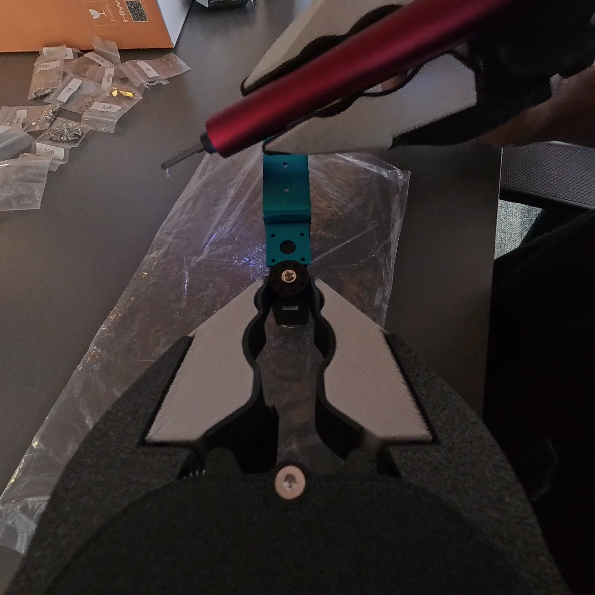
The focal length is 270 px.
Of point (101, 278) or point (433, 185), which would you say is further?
point (433, 185)

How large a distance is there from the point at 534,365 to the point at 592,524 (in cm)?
7.2

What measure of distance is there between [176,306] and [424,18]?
18.8 centimetres

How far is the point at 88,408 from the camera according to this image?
15.6cm

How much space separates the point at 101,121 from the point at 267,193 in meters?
0.228

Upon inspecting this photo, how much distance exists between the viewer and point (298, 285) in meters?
0.127

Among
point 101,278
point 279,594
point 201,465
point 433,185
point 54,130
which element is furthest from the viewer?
point 54,130

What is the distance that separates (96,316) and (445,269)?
9.40 inches

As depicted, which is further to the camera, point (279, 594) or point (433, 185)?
point (433, 185)

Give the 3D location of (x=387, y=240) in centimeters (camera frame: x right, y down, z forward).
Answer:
(6.6, -4.1, 20.2)

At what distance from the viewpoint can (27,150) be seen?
0.815ft

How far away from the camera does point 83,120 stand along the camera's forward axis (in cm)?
26.2

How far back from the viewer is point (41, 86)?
0.282m

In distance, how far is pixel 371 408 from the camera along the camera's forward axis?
69 millimetres

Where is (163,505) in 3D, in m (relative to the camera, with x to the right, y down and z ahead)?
(-0.024, 0.037, 0.047)

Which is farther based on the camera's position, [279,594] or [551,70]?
[551,70]

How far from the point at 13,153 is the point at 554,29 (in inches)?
15.04

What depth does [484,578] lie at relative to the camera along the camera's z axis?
0.130 feet

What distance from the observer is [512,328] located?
0.172 m

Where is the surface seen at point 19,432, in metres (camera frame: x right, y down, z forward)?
(-0.158, 0.077, 0.151)

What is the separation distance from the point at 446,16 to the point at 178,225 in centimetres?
18.8

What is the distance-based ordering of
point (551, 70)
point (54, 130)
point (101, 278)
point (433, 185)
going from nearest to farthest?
point (551, 70), point (101, 278), point (433, 185), point (54, 130)

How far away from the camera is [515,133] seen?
19.4 cm
